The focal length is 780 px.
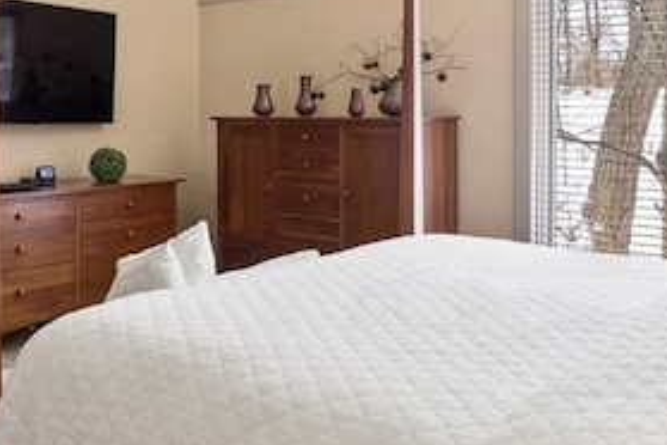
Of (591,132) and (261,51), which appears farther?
(261,51)

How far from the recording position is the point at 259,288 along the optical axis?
2.00m

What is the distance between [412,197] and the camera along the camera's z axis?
132 inches

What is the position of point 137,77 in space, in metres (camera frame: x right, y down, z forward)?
(-1.34, -0.99, 5.18)

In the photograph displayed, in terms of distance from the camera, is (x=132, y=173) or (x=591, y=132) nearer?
(x=591, y=132)

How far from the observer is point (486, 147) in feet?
14.9

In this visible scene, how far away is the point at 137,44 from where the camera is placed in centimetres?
515

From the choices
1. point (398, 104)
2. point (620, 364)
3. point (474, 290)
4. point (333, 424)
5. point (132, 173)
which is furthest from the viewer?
point (132, 173)

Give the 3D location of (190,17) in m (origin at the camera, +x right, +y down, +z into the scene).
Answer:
(-1.04, -1.49, 5.53)

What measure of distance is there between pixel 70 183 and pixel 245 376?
3.44 m

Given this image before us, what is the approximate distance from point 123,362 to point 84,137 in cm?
366

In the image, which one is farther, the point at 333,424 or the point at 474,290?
the point at 474,290

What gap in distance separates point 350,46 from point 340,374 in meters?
3.68

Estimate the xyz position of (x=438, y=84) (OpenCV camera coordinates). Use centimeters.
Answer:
(57, -79, 463)

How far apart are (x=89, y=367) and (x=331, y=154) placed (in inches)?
116

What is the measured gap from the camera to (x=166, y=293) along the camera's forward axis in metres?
1.89

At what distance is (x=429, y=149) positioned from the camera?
431 centimetres

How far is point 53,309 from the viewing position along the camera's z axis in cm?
414

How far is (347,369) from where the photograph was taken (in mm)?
1469

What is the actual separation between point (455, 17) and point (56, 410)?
11.7 feet

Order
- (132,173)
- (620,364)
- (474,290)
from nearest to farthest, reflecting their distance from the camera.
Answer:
(620,364) < (474,290) < (132,173)

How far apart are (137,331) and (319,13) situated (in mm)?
3723

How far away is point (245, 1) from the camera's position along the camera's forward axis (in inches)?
210
